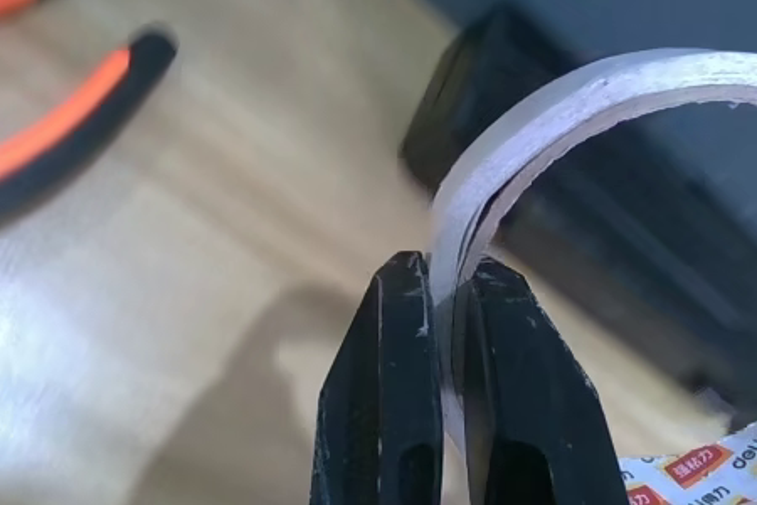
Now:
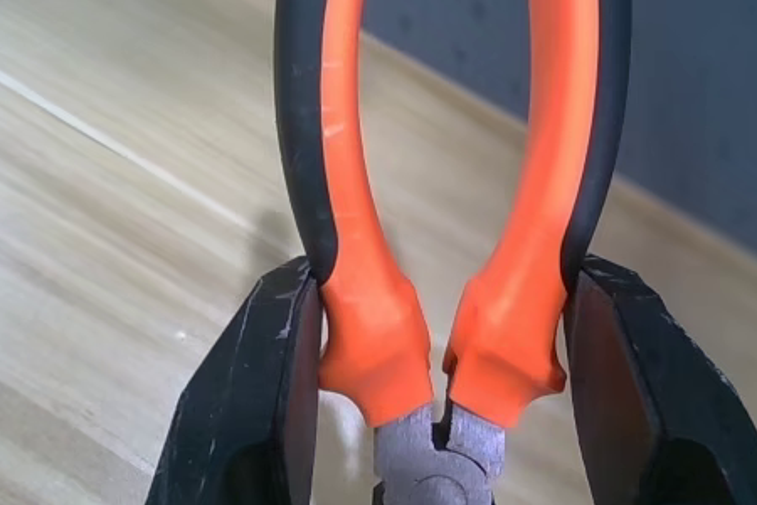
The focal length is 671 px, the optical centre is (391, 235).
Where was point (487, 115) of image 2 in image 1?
out of view
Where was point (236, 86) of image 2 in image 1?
out of view
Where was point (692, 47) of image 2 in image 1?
out of view
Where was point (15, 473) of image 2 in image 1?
out of view
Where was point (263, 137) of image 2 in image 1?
out of view
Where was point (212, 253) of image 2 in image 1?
out of view
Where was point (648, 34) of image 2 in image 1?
out of view
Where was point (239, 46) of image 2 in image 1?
out of view
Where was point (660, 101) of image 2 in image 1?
out of view
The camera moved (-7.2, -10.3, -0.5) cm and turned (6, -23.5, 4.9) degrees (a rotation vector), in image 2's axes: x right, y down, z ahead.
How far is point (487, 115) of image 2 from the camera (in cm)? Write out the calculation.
Same point in image 1: out of view, so can't triangulate
Depth ≈ 25.8 cm
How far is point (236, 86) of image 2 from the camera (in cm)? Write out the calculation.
Same point in image 1: out of view, so can't triangulate
Depth ≈ 24.5 cm
